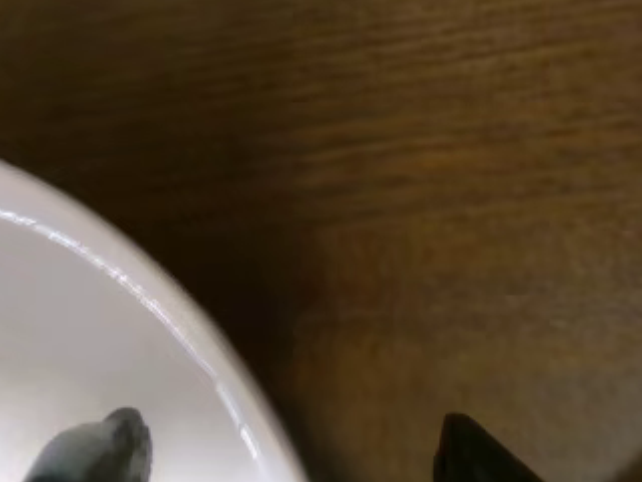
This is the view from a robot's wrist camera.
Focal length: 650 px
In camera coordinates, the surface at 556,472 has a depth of 14.1 centimetres.
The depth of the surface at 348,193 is 15.0 centimetres.
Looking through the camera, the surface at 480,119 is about 14.7 centimetres away.
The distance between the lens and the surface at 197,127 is 15.7 centimetres.
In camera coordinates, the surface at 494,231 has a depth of 14.5 centimetres.
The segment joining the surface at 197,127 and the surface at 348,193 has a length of 4.1 centimetres.
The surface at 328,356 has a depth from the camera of 14.9 centimetres.
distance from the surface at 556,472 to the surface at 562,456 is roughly 0.4 centimetres
